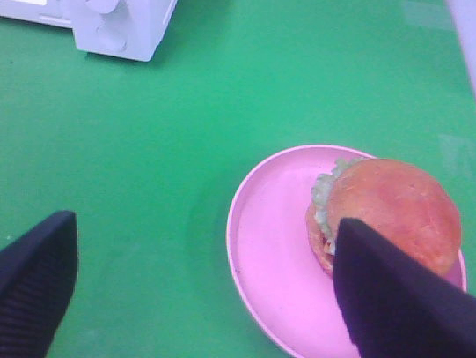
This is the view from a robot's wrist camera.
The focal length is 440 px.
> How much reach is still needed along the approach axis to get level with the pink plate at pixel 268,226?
Close to 24.8 cm.
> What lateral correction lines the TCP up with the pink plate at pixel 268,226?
5.8 cm right, approximately.
